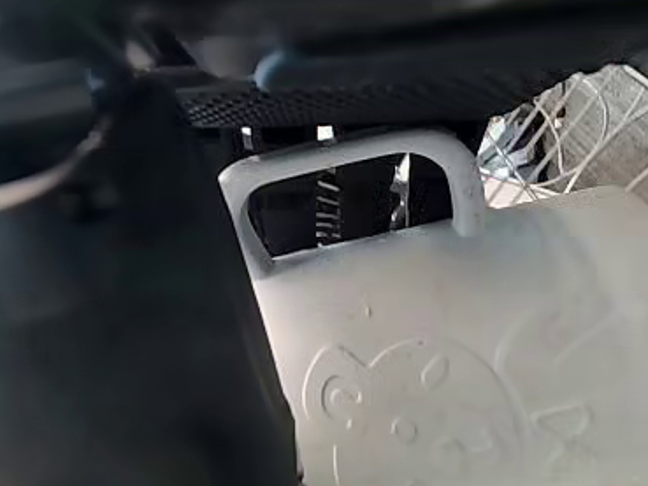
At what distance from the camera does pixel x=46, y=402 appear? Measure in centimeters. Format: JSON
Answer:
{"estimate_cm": 4.6}
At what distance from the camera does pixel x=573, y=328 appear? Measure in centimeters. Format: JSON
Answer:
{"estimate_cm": 9.5}
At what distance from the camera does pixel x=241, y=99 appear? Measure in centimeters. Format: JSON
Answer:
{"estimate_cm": 7.3}
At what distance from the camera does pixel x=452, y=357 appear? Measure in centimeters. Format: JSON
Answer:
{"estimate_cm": 9.7}
